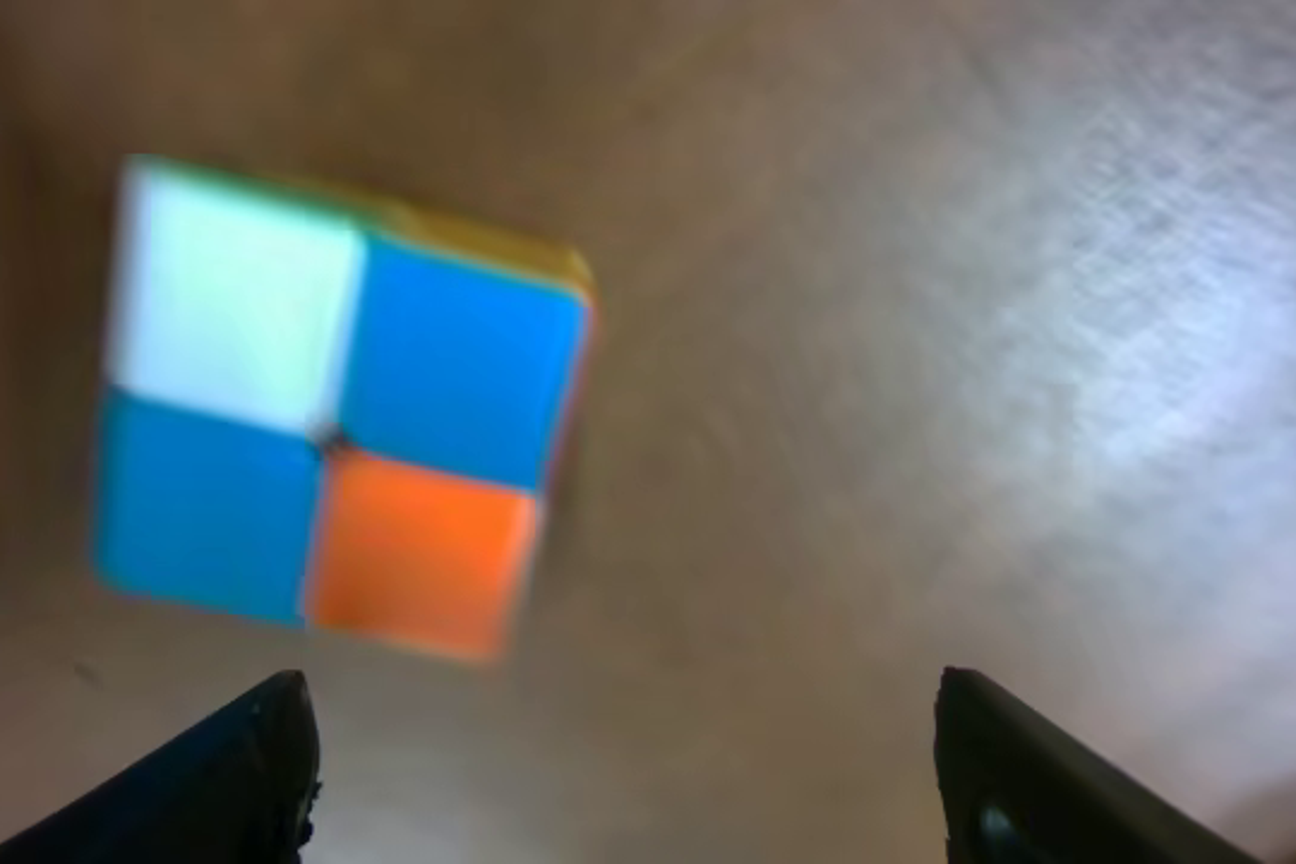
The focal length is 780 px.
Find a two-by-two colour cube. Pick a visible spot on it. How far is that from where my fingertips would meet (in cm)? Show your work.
Where the fingertips would meet: pixel (603, 715), depth ≈ 9.5 cm
Two-by-two colour cube: pixel (354, 332), depth ≈ 8.5 cm
Ahead = object depth - fingertip depth = 8.5 - 9.5 = -1.0 cm
Right of the fingertips ≈ -2.7 cm
Down from the fingertips ≈ -4.5 cm
Distance = √(ahead² + right² + down²) = √((-1.0)² + (-2.7)² + (-4.5)²) = 5.3 cm
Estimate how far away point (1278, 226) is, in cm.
13.8
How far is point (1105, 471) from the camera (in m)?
0.151
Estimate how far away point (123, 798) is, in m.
0.065
